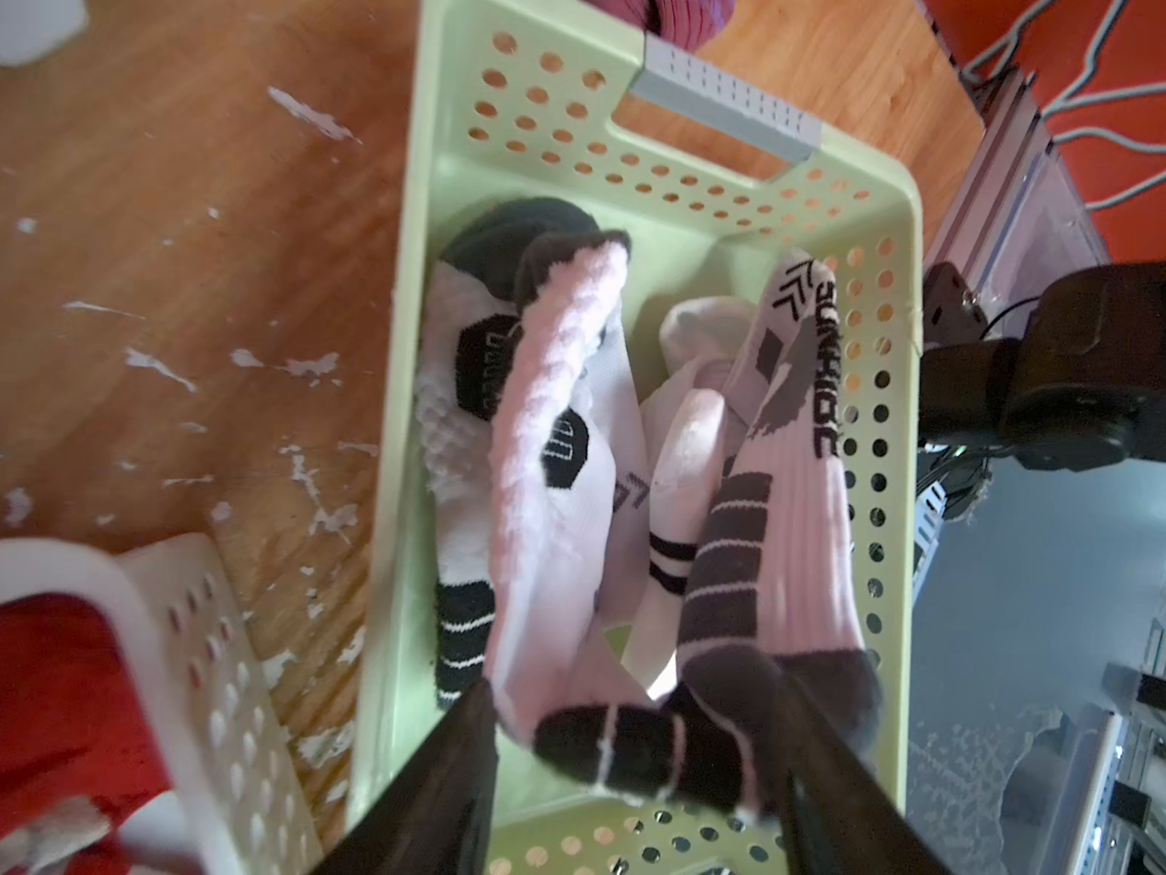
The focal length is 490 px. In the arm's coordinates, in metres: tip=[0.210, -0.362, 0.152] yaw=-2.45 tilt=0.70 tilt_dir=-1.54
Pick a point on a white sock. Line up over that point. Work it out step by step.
White sock: at (689, 463)
Where the gripper would land: (631, 700)
Offset right in the image ≈ 0.049 m
Offset up in the image ≈ 0.042 m
Image right, in the arm's axes = (cos(yaw), sin(yaw)) = (cos(-2.45), sin(-2.45)) = (-0.770, -0.638)
Image up, in the arm's axes = (-sin(yaw), cos(yaw)) = (0.638, -0.770)
Move = offset right × image right + offset up × image up = 0.049 × (-0.770, -0.638) + 0.042 × (0.638, -0.770) = (-0.011, -0.064) m
New position = tip + move = (0.210, -0.362) + (-0.011, -0.064) = (0.199, -0.426) m
Distance to move = √((-0.011)² + (-0.064)²) = 0.065 m
Lined up before moving (within 0.02 m)? 0.065 ≥ 0.02, so no
